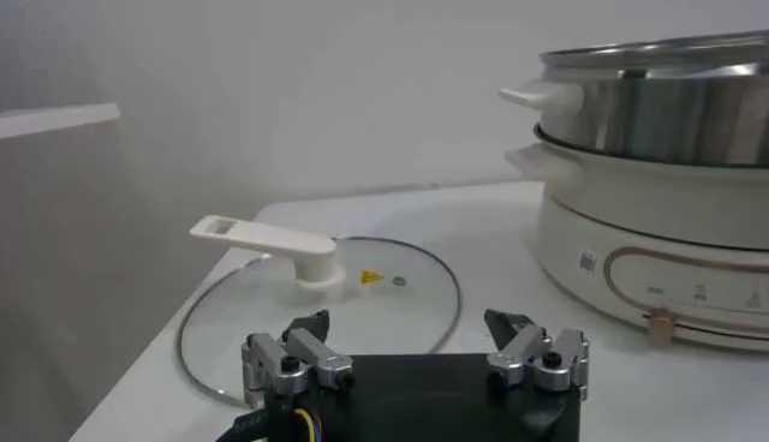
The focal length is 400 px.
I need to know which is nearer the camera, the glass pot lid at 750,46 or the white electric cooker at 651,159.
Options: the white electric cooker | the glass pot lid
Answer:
the glass pot lid
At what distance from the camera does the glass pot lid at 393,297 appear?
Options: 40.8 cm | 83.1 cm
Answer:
40.8 cm
